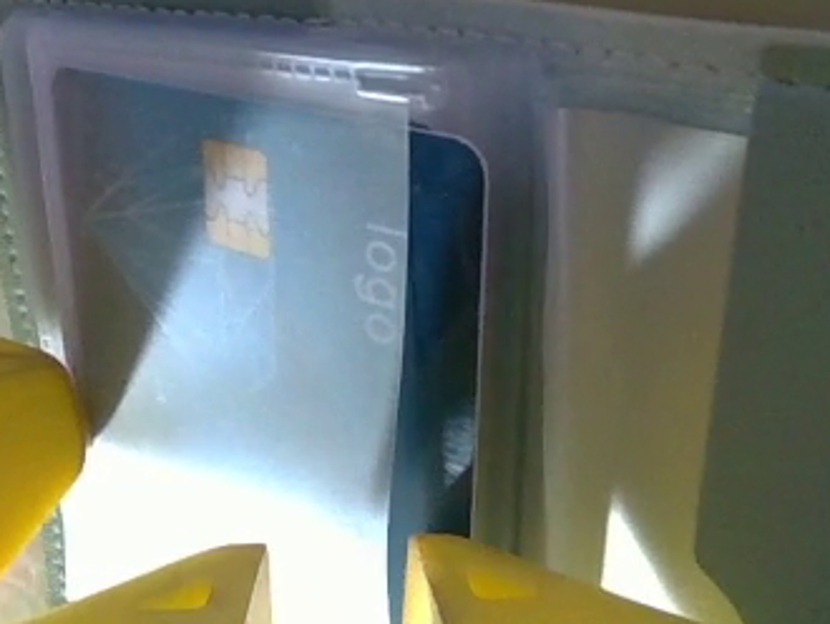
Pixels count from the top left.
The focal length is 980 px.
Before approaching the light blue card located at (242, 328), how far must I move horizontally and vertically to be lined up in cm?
left by 1.0, up by 1.8
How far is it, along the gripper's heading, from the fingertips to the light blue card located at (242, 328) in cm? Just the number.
1.7
